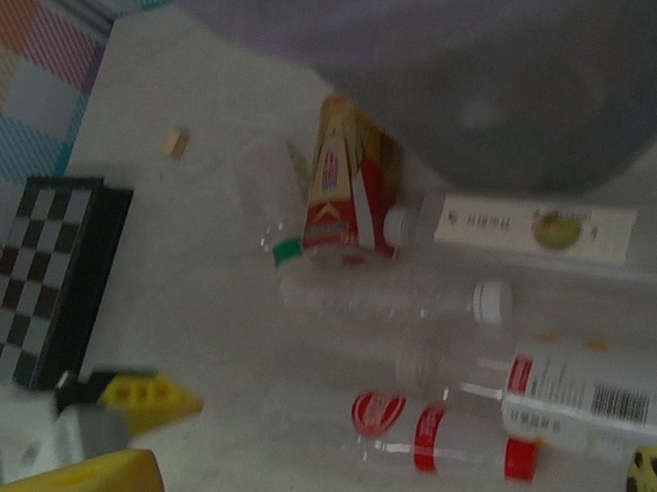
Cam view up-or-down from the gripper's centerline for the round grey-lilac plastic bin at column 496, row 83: Up
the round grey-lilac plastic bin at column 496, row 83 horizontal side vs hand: Right
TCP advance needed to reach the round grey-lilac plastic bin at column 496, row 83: 19 centimeters
